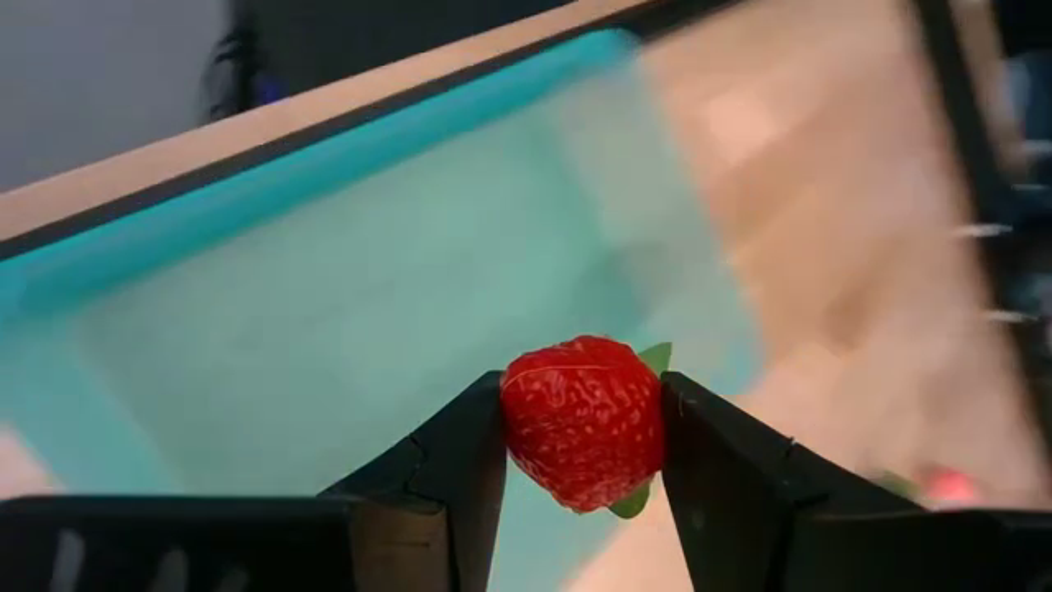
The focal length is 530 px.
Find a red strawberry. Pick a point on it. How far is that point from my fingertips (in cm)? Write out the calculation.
Where the fingertips would meet: pixel (580, 395), depth ≈ 11.0 cm
Red strawberry: pixel (579, 387), depth ≈ 9.2 cm
Ahead = object depth - fingertip depth = 9.2 - 11.0 = -1.8 cm
Right of the fingertips ≈ -0.2 cm
Down from the fingertips ≈ -0.4 cm
Total distance = √(ahead² + right² + down²) = √((-1.8)² + (-0.2)² + (-0.4)²) = 1.9 cm
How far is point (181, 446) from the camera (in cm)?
19.9
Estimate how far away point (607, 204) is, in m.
0.314
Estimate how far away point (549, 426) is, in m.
0.091
